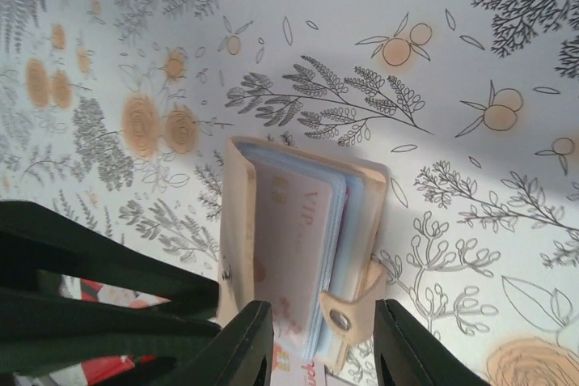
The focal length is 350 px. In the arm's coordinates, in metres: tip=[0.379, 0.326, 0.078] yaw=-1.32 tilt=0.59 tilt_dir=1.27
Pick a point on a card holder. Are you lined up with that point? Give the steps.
Card holder: pixel (348, 313)
Where the gripper would land: (405, 252)
Offset right in the picture ~ -0.012 m
Offset up in the picture ~ -0.018 m
Picture right, in the arm's axes = (cos(yaw), sin(yaw)) = (cos(-1.32), sin(-1.32)) = (0.248, -0.969)
Picture up, in the arm's axes = (-sin(yaw), cos(yaw)) = (0.969, 0.248)
Move = offset right * picture right + offset up * picture up = -0.012 * (0.248, -0.969) + (-0.018) * (0.969, 0.248) = (-0.020, 0.007) m
Goal = tip + move = (0.379, 0.326) + (-0.020, 0.007) = (0.359, 0.333) m
Length of the move = sqrt((-0.020)**2 + 0.007**2) = 0.021 m
Lined up (within 0.02 m)? 0.021 >= 0.02, so no
